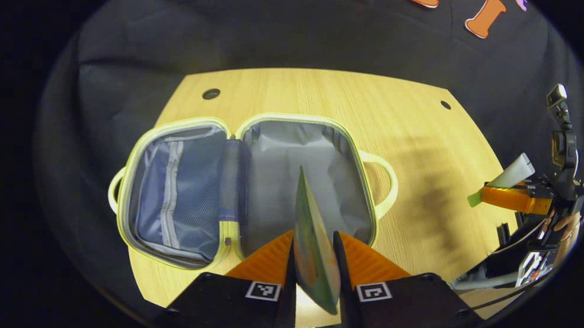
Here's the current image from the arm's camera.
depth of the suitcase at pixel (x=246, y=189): 33.4 centimetres
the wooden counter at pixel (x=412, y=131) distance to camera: 46.0 centimetres
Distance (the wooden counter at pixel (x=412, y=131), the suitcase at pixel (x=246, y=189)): 47.4 centimetres
